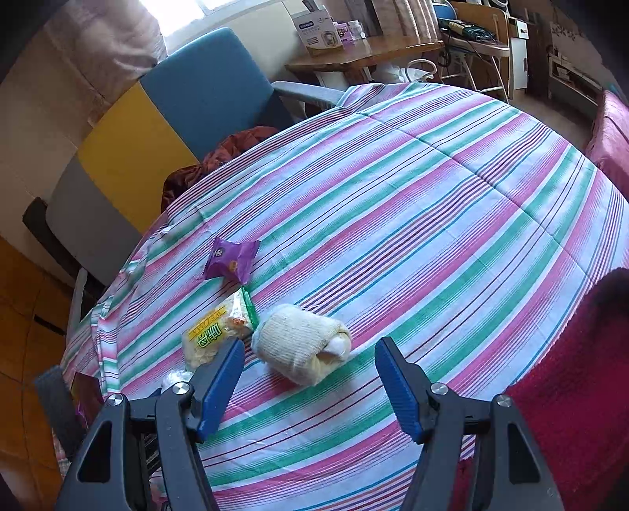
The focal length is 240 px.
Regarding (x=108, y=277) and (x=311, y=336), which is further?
(x=108, y=277)

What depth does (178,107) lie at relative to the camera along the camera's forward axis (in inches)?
23.38

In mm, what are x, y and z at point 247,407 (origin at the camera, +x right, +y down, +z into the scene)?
(-58, 126, 198)

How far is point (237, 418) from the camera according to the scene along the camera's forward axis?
19.6 cm

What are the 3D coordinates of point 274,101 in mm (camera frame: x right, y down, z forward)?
(-125, -628, 710)

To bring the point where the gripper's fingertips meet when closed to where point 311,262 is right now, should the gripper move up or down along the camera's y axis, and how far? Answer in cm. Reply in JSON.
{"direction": "up", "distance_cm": 4.8}

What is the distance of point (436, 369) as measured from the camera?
0.16 meters

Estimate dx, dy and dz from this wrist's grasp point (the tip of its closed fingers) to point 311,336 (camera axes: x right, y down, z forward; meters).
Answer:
(0.000, 0.008, 0.039)

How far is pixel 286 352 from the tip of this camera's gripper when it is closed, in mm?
50

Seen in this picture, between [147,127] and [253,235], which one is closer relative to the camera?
[253,235]

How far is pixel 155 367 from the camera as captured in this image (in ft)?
0.86

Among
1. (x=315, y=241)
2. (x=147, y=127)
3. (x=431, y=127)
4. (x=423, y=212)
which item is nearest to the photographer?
(x=423, y=212)

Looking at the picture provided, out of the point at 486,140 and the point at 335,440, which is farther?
the point at 486,140

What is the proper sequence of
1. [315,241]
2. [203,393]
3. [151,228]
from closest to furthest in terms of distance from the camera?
[203,393] → [315,241] → [151,228]

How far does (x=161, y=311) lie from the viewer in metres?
0.31

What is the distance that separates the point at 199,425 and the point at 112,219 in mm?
1036

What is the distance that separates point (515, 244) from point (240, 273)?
294 mm

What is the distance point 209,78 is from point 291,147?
582 millimetres

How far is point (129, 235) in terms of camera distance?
78.8 cm

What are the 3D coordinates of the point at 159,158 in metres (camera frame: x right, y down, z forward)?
(-0.540, -0.415, 0.672)

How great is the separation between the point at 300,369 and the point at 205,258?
0.769ft

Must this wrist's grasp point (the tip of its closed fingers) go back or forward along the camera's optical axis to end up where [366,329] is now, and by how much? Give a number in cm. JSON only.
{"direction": "forward", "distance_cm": 6.7}

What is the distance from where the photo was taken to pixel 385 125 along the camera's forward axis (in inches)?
12.72

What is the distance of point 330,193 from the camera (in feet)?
0.95

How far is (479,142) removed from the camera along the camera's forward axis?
0.24 m

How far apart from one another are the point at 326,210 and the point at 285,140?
219 mm

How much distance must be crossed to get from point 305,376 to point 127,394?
0.32 meters
